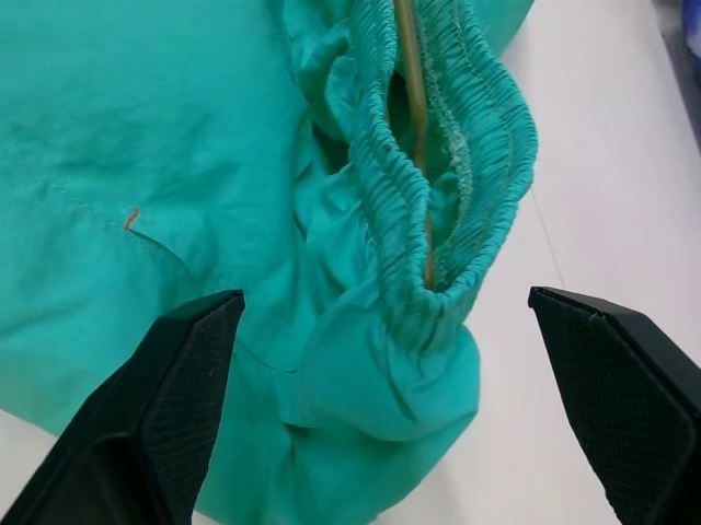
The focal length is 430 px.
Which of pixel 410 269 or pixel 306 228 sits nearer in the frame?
pixel 410 269

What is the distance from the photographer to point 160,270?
0.177 metres

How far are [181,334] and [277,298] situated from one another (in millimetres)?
96

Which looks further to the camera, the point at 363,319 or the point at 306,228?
the point at 306,228

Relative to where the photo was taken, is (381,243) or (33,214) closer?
(381,243)

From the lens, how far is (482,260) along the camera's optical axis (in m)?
0.099

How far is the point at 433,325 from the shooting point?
9.1 cm

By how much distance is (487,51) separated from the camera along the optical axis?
0.111 metres

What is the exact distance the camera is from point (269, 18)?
8.99 inches

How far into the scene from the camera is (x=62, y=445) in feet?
0.184

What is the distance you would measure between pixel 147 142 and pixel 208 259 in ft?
0.199

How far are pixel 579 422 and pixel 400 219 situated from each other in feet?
0.177

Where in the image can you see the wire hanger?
(415,109)

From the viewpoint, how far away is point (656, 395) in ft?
0.209

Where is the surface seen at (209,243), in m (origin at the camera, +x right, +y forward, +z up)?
(-0.059, 0.187, 0.008)

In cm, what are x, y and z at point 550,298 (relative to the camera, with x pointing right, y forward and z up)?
(4.5, 9.5, -0.8)

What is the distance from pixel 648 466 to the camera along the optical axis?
0.214 ft

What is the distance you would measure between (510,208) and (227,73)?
170 mm
